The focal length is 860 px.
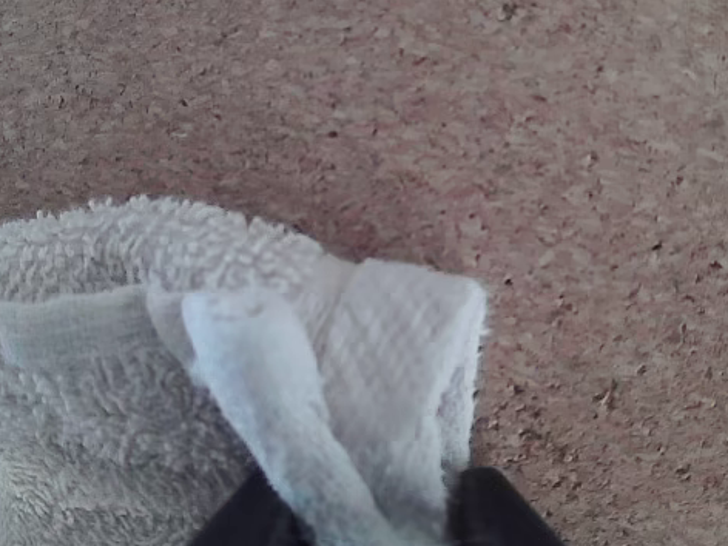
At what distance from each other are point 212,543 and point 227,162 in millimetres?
51

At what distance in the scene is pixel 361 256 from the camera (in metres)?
0.102

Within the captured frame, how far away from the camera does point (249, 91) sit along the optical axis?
0.334ft

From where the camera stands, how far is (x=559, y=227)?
9.6cm

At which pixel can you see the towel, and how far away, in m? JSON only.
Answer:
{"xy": [84, 424], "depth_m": 0.107}

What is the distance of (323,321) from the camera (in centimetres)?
9.6

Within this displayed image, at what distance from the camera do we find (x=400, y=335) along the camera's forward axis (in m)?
0.095

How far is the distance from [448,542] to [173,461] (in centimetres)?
3.7

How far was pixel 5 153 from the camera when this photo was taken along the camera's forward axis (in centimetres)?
11.2

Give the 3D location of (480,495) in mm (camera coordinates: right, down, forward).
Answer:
(11, 22, 81)

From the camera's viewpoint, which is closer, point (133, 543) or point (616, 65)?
point (616, 65)

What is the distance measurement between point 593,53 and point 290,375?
5.0 centimetres

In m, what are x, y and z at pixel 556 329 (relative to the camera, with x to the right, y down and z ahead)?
(0.022, 0.007, 0.097)

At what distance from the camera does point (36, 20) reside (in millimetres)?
108

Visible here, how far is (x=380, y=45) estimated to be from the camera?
97 mm

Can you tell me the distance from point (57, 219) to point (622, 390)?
0.077m
